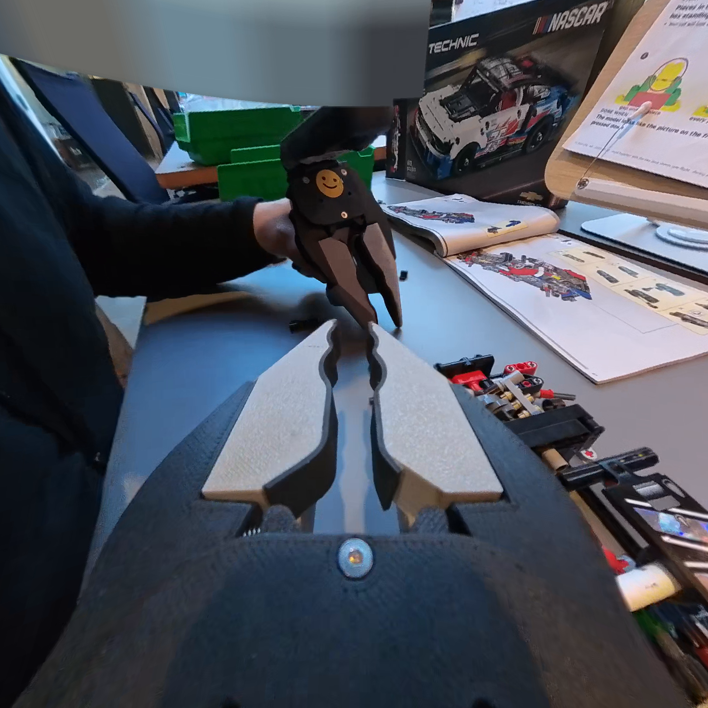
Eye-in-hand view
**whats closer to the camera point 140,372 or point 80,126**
point 140,372

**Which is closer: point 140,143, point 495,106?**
point 495,106

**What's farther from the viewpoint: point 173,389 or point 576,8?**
point 576,8

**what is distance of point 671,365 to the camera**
around 23.9cm

